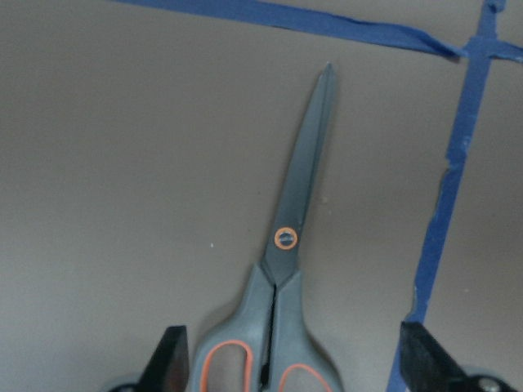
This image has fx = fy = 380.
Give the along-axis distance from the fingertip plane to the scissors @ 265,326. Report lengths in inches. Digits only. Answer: 0.9
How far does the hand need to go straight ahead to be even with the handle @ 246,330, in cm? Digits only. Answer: 2.2
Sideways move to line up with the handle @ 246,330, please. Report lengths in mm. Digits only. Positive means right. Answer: -20
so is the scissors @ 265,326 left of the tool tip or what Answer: yes
